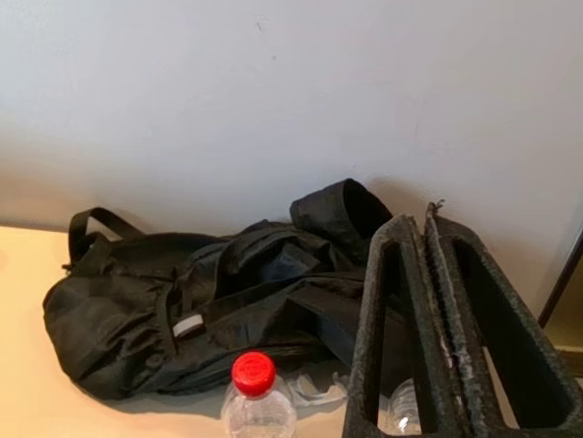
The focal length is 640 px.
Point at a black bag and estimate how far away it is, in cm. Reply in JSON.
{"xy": [171, 301], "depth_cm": 74.3}
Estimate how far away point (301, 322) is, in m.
0.681
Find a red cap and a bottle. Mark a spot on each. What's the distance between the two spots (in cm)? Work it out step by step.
Red cap: at (255, 368), depth ≈ 51.2 cm
Bottle: at (259, 414), depth ≈ 53.6 cm
Offset across the image ≈ 4.3 cm
Depth offset = 53.6 - 51.2 = 2.4 cm
Total distance = √(offset across the image² + depth offset²) = √(4.3² + 2.4²) = 4.9 cm
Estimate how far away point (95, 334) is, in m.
0.695
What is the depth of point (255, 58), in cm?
67.5
